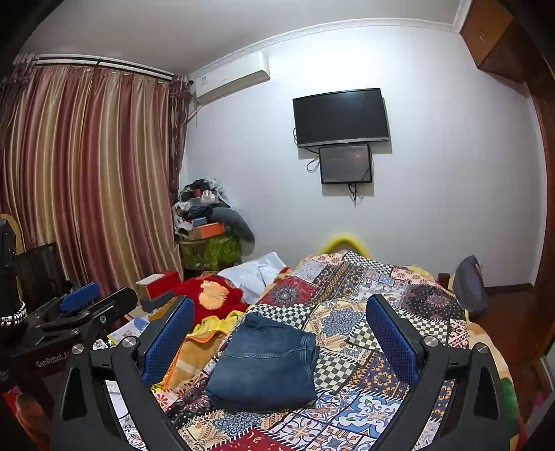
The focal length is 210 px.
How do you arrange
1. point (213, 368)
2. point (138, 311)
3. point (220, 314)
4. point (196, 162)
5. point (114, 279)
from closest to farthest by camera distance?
point (213, 368), point (220, 314), point (138, 311), point (114, 279), point (196, 162)

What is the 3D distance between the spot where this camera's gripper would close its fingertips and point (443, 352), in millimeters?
98

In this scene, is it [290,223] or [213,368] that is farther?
[290,223]

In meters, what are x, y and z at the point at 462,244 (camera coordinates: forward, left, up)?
(1.280, -1.508, -0.082)

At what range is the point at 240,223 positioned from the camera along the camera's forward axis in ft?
6.371

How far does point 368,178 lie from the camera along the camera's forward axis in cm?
146.8

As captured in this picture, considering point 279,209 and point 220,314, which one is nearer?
point 220,314

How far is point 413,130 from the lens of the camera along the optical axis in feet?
4.183

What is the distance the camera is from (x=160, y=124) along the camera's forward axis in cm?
179.7

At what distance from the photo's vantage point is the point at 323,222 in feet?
5.848

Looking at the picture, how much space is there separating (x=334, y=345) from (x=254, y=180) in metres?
1.713

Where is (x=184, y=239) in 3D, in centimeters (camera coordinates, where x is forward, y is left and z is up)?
(183.9, 88.0, -5.4)

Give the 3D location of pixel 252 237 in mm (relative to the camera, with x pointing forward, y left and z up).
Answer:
(2056, 263, -33)

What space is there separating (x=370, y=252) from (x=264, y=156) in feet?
4.133

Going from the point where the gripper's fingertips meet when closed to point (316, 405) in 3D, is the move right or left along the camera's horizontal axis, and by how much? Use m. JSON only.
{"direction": "right", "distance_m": 0.072}

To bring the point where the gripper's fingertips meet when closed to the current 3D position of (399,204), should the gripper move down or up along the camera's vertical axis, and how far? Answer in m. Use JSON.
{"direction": "up", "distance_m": 0.265}

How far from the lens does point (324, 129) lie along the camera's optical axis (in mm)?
1530

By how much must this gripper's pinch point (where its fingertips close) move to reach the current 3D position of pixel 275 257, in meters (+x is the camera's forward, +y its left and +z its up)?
(1.138, 0.023, -0.101)

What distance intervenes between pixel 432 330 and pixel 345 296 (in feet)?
1.106

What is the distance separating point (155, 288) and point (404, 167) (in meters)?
1.939

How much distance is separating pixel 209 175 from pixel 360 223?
5.263 ft

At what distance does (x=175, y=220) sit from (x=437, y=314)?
2134 mm

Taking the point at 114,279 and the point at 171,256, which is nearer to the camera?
the point at 114,279

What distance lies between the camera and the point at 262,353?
0.465 metres

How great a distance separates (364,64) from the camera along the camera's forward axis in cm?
127.2

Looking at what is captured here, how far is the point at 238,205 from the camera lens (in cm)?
209.8

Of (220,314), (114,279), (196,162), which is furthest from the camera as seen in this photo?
(196,162)
